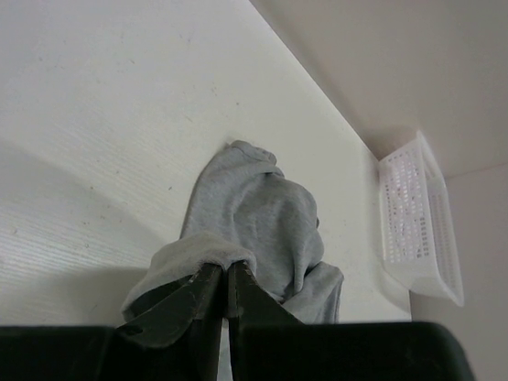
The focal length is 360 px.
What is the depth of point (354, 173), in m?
0.70
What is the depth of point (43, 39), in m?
0.27
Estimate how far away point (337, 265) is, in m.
0.57
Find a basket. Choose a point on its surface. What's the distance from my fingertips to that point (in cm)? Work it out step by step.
Where the fingertips would meet: at (225, 264), depth ≈ 14.9 cm
Basket: at (421, 258), depth ≈ 67.5 cm
Forward = object depth - fingertip depth = 67.5 - 14.9 = 52.6 cm
Right of the fingertips ≈ 35.7 cm
Down from the fingertips ≈ 4.8 cm
Straight-line distance = √(forward² + right² + down²) = √(52.6² + 35.7² + 4.8²) = 63.8 cm
